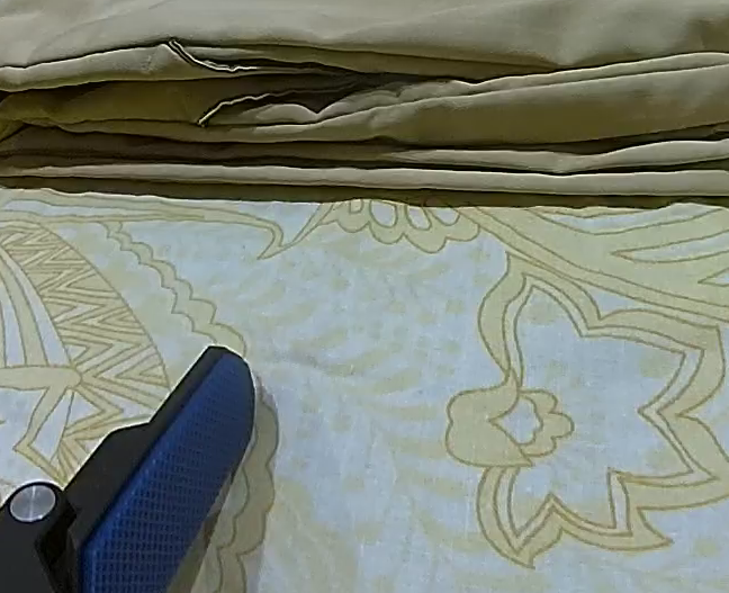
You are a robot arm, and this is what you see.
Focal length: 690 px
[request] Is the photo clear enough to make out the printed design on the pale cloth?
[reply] Yes, the printed outlines are easy to make out.
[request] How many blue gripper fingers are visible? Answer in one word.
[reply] One
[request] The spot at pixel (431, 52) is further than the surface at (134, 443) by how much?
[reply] 5.2 cm
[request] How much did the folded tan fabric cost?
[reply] Can't tell from the photo.
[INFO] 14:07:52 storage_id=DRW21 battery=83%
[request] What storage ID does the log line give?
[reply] The storage ID in the log line is DRW21.
